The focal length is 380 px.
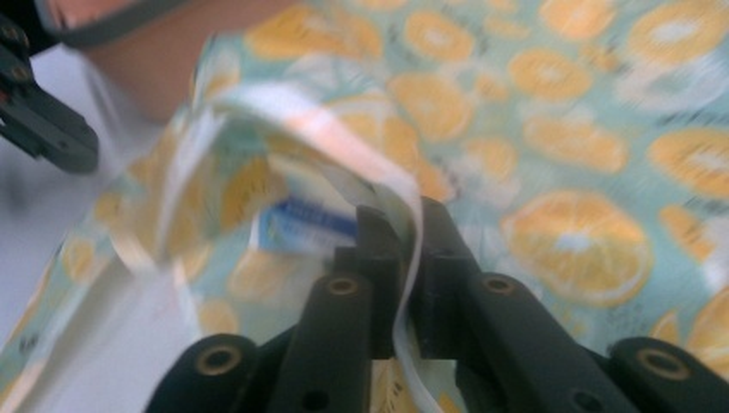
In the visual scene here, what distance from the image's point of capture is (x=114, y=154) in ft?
0.94

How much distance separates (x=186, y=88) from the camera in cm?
28.1

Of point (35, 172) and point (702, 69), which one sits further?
point (35, 172)

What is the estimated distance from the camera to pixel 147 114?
11.59 inches

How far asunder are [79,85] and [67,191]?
0.14 meters

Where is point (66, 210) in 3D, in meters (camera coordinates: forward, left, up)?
(0.261, 0.210, -0.003)

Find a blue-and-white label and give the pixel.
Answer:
[306,224]

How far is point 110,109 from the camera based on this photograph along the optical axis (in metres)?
0.32

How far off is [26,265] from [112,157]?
0.09 metres

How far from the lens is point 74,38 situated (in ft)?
0.76

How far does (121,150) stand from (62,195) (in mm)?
50

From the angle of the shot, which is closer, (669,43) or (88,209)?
(669,43)

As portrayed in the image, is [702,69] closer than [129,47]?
Yes

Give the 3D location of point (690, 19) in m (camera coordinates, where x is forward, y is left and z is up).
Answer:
(0.203, -0.178, 0.102)

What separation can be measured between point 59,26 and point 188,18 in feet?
0.26

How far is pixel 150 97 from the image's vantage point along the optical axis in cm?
27.7

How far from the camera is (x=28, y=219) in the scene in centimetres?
26.1

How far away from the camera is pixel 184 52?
263 millimetres
